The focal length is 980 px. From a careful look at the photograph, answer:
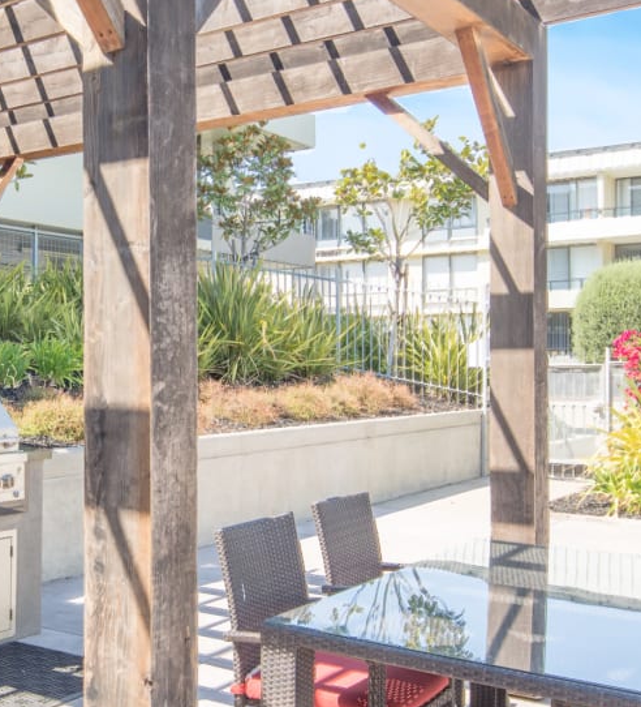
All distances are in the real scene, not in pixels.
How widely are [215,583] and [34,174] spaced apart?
816 cm

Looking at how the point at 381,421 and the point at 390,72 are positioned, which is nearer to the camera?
the point at 390,72

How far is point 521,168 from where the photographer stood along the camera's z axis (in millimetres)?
4295

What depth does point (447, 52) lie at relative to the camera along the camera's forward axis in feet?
14.6

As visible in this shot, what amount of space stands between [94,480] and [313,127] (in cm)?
1697

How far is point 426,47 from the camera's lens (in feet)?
14.9

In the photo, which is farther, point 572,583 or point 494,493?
point 494,493

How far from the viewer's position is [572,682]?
2.24 m

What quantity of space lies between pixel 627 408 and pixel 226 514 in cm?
441

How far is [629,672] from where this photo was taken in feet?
7.64

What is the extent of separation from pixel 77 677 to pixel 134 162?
2.94m

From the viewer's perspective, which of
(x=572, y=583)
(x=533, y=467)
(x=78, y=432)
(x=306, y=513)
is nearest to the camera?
(x=572, y=583)

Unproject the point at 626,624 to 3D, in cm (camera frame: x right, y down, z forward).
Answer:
(85, 76, 278)

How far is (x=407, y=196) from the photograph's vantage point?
48.3 ft

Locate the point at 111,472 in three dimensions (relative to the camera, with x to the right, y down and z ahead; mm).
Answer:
(-440, 251, 2026)

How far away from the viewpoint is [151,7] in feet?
6.67

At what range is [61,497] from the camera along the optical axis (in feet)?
19.9

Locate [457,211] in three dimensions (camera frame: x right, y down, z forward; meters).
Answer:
(1.99, -2.05, 14.89)

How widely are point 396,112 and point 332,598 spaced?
2618mm

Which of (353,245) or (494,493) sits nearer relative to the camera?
(494,493)

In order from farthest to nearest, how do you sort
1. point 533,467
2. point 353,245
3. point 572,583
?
point 353,245 → point 533,467 → point 572,583

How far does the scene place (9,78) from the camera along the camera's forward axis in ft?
16.7

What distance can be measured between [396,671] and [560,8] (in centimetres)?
281
